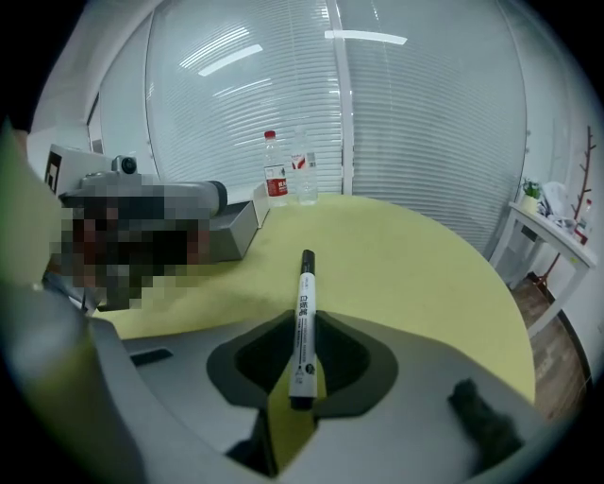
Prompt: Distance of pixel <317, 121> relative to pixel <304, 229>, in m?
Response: 0.450 m

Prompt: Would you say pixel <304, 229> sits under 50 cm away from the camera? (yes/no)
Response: Yes

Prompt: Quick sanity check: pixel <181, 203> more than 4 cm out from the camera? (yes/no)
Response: Yes

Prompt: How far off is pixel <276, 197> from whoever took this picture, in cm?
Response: 44.6 cm

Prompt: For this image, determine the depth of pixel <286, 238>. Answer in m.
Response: 0.281 m

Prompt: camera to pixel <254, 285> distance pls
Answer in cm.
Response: 18.2 cm

